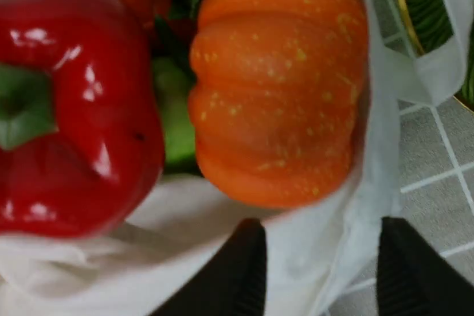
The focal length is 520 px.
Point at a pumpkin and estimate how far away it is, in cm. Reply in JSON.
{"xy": [278, 48], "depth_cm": 15.5}
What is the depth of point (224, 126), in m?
0.158
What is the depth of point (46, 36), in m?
0.150
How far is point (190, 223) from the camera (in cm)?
19.5
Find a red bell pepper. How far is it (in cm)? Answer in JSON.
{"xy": [54, 151], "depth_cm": 15.3}
